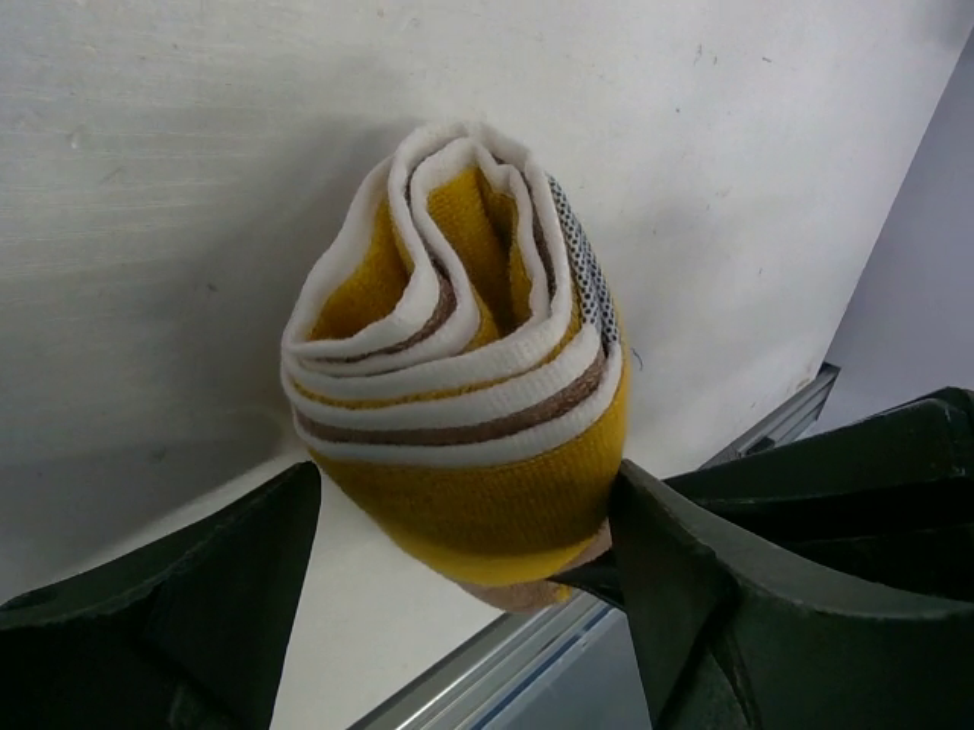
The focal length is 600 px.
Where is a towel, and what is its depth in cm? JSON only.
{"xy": [454, 368], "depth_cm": 10.5}
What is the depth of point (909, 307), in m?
0.631
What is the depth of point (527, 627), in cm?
33.3
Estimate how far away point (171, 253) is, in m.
0.115
